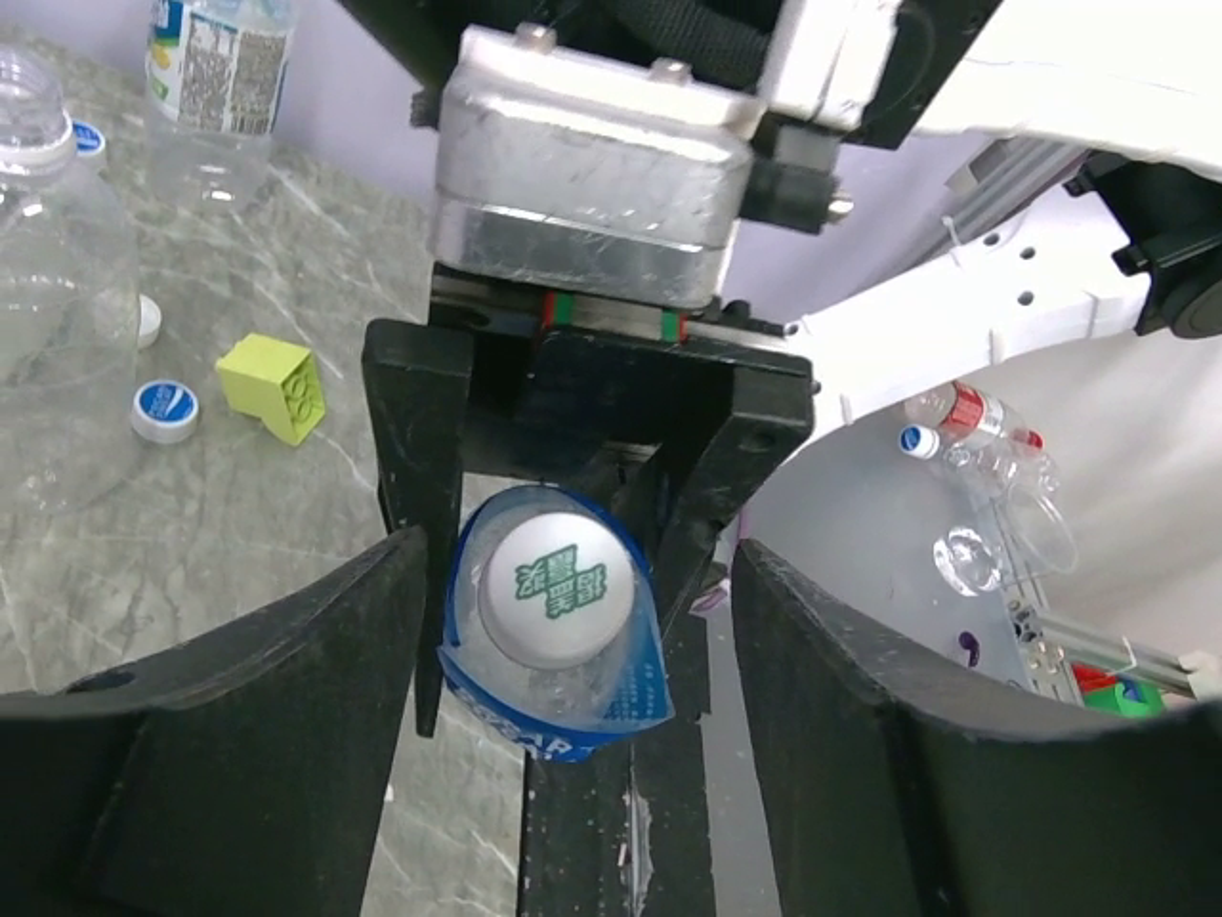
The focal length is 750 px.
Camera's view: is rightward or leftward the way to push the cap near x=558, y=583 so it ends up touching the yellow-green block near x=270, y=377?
leftward
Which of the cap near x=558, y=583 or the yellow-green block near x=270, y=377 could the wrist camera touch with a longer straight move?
the yellow-green block
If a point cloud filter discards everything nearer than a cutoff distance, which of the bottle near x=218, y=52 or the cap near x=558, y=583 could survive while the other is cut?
the bottle
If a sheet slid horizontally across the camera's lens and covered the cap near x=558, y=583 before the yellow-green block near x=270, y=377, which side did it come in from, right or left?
right
